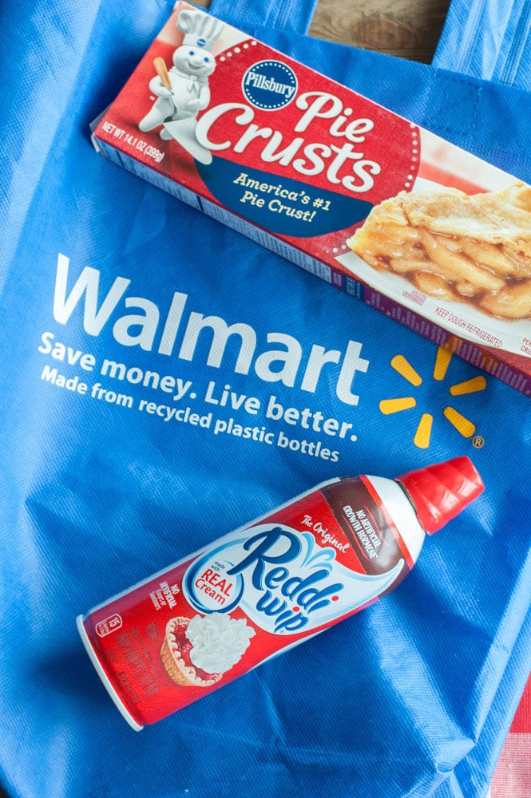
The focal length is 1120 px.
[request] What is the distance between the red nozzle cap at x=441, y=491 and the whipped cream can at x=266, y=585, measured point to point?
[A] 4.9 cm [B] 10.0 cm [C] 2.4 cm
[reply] B
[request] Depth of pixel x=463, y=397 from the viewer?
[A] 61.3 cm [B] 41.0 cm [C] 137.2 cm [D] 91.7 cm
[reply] A
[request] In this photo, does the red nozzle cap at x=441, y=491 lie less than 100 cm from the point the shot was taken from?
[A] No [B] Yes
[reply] B
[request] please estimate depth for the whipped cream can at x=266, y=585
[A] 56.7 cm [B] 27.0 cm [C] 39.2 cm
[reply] A
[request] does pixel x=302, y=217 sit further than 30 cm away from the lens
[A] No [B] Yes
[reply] B
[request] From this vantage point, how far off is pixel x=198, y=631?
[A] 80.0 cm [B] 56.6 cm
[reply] B
